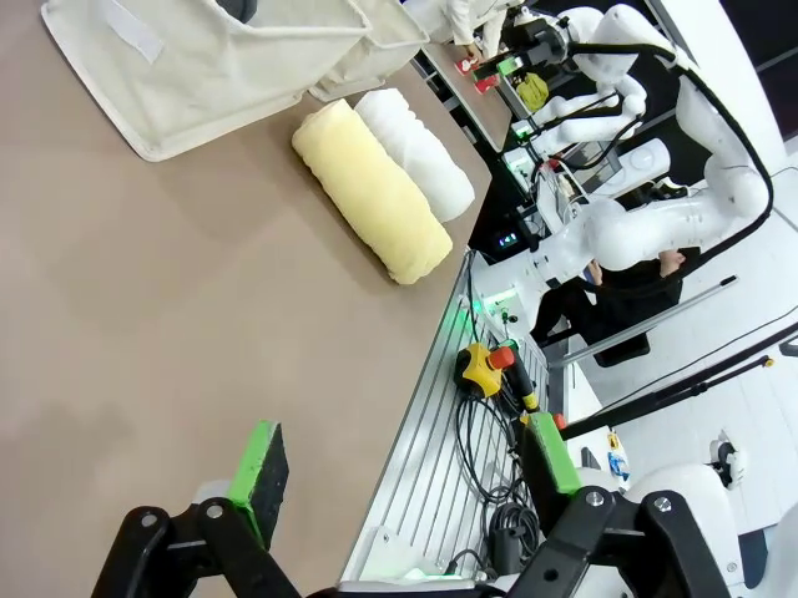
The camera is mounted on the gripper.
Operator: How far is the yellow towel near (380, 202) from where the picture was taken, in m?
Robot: about 0.462 meters
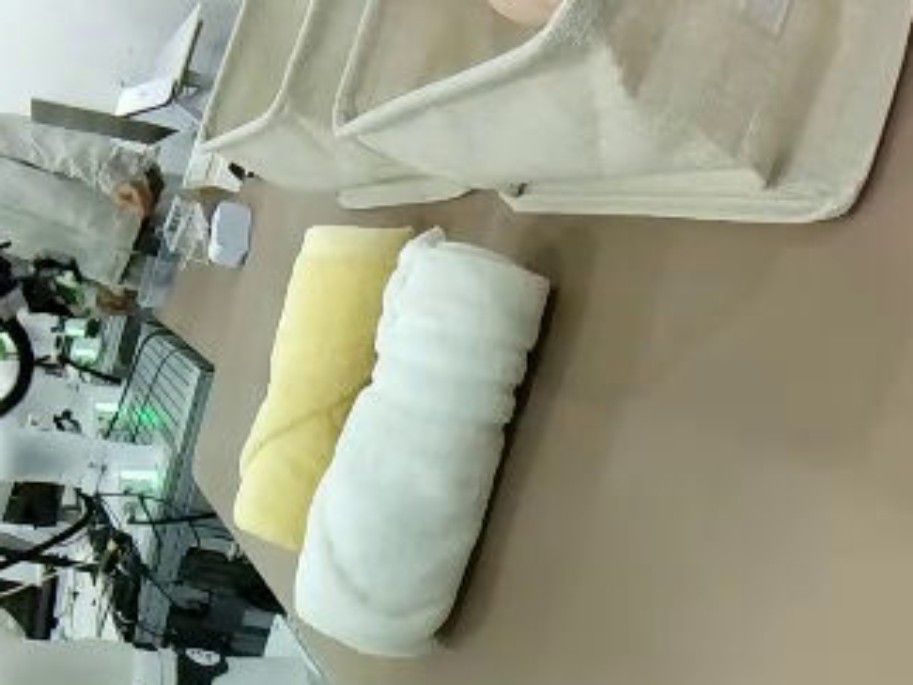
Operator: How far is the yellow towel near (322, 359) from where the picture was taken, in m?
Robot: about 0.648 meters
